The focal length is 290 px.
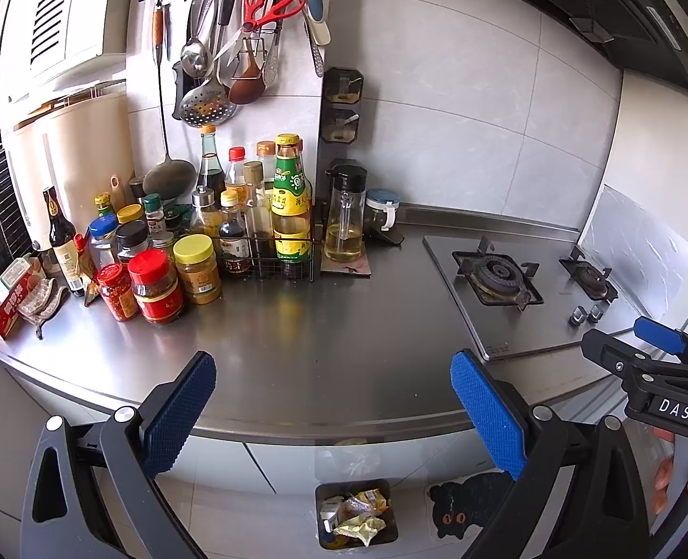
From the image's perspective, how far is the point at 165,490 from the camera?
2.377 feet

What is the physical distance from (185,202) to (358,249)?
401 mm

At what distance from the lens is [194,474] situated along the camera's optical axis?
2.094 feet

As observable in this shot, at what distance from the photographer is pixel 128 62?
35.1cm

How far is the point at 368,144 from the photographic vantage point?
2.213 feet

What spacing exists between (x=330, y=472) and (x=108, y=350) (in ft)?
1.659

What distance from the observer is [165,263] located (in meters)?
0.386

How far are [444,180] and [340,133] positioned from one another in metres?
0.342

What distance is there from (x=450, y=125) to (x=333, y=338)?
2.002 ft

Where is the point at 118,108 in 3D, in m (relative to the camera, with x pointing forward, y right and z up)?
(0.396, -0.481, 0.364)

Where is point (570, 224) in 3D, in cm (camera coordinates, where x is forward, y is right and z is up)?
(87.4, 90.2, 20.7)

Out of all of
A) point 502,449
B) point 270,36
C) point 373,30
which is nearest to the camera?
point 502,449

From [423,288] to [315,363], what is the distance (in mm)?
283

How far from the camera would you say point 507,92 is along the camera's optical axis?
578 millimetres

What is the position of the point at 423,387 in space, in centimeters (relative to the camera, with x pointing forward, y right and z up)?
(39.3, 11.7, -15.8)

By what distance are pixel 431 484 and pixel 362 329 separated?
902mm

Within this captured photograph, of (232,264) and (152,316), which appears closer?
(152,316)

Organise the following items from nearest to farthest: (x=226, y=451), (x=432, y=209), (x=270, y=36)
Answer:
1. (x=270, y=36)
2. (x=226, y=451)
3. (x=432, y=209)

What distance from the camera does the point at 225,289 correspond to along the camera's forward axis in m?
0.513

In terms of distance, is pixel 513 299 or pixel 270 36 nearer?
pixel 270 36

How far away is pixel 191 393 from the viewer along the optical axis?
86 millimetres

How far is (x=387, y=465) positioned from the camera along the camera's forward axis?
52.4 cm

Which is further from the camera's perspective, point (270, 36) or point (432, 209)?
point (432, 209)
